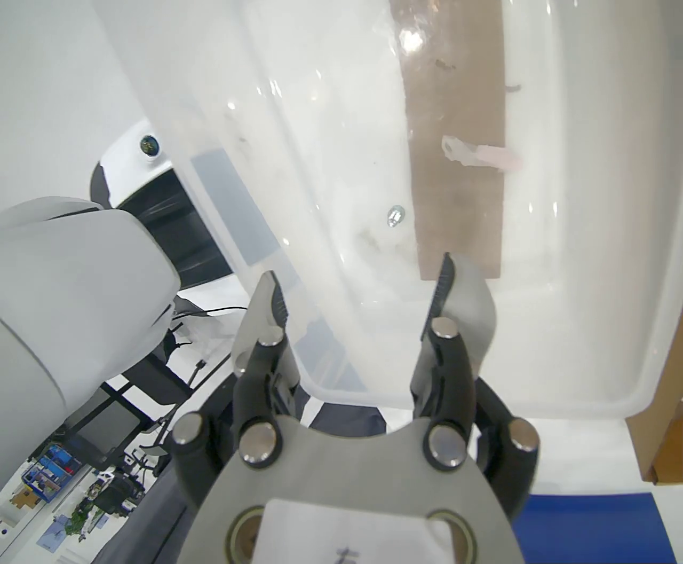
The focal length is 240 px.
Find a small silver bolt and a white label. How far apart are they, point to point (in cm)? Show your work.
Small silver bolt: pixel (259, 439), depth ~ 5.6 cm
White label: pixel (295, 533), depth ~ 4.4 cm
Difference across the image ~ 1.5 cm
Depth difference = 5.6 - 4.4 = 1.2 cm
Distance = sqrt(difference across the image**2 + depth difference**2) = sqrt(1.5**2 + 1.2**2) = 1.9 cm
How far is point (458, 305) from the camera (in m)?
0.092
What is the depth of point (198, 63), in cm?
16.3
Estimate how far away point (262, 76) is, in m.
0.162
